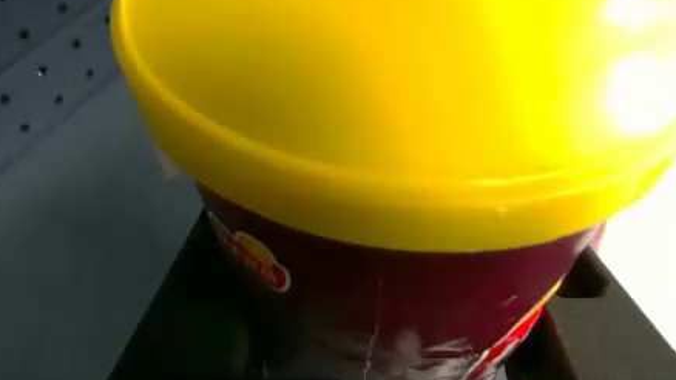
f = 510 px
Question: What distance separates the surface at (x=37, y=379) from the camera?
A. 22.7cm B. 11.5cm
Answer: A

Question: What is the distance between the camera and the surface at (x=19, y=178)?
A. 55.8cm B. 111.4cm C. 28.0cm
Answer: C

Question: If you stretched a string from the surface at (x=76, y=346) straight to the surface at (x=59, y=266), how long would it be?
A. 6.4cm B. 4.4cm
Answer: B

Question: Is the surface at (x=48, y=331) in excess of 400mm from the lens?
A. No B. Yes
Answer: A

